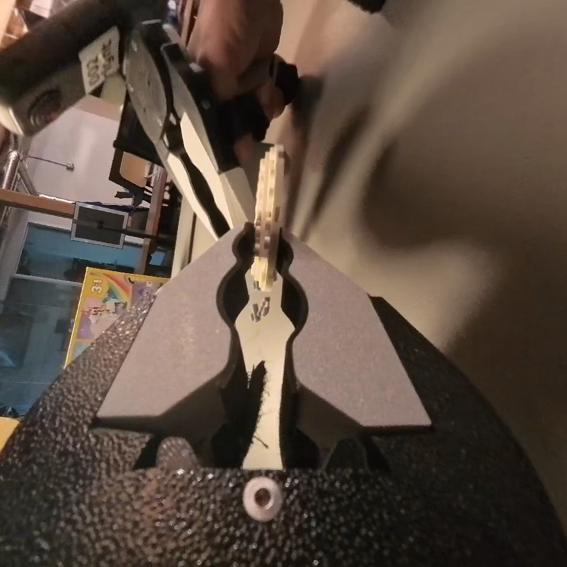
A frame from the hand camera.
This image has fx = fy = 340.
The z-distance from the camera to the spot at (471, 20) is 123 mm.
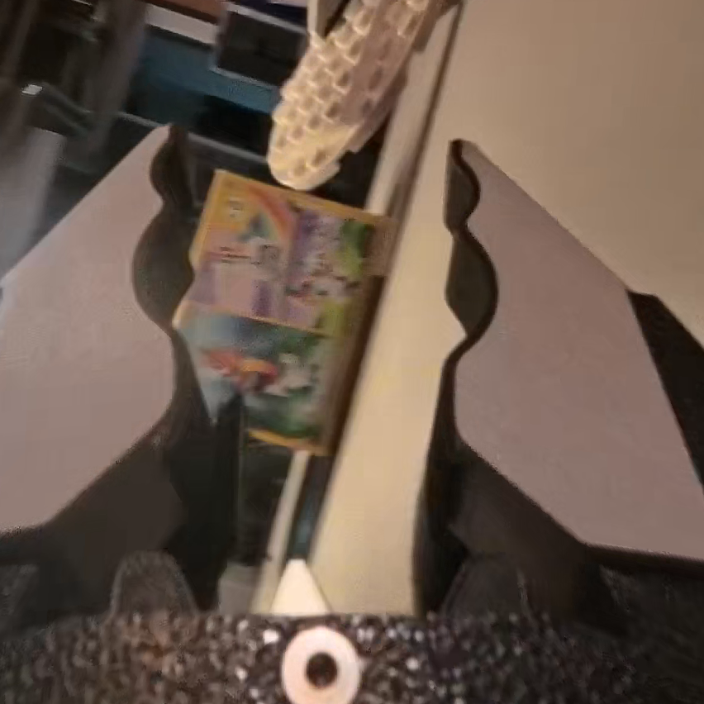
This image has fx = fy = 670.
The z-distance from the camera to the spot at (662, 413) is 80 mm.
